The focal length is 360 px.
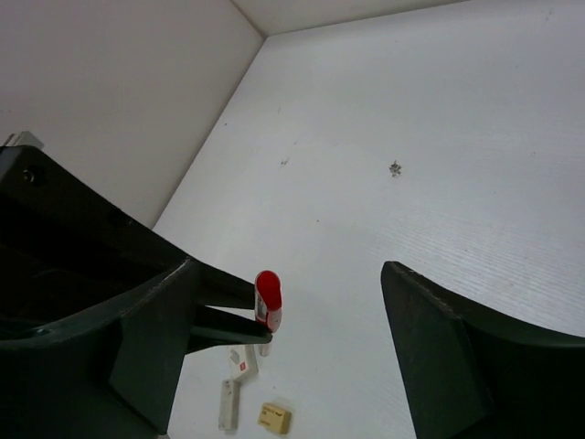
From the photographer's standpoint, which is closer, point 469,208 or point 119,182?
point 469,208

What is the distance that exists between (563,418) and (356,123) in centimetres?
48.5

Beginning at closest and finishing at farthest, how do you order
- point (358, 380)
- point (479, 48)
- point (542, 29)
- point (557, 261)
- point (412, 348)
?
point (412, 348) → point (557, 261) → point (358, 380) → point (542, 29) → point (479, 48)

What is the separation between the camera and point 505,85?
0.387m

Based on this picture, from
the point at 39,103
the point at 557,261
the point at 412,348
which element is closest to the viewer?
the point at 412,348

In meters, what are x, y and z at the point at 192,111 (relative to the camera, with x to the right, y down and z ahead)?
(-0.207, -0.228, 0.767)

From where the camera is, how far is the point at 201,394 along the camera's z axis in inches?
18.25

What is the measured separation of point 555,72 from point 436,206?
176 mm

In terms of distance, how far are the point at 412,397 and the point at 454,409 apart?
0.031m

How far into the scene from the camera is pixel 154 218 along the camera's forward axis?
78.0 cm

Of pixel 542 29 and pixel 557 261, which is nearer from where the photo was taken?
pixel 557 261

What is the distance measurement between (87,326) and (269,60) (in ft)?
2.533

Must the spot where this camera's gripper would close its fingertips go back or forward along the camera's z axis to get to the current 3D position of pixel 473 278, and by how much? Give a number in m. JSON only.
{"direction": "forward", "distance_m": 0.173}

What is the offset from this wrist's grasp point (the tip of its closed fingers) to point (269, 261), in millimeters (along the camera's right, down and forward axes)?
(-28, 38, 346)

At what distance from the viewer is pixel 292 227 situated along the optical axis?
19.56 inches

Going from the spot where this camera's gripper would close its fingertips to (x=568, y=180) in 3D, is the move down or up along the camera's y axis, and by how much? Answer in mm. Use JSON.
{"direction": "up", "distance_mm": 53}

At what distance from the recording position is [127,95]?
26.79 inches

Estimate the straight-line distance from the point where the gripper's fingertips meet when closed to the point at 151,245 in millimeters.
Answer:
58

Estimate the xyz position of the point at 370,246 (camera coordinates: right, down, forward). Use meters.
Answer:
(0.091, 0.032, 0.404)

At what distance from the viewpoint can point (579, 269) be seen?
0.276m

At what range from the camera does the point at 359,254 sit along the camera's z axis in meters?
0.409

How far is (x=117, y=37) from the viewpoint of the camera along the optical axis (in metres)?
0.643

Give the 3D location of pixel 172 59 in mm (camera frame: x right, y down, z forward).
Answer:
(-233, -315, 713)

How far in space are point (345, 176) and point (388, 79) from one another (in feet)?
0.524

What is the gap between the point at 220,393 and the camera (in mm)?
444

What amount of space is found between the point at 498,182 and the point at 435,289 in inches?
11.54
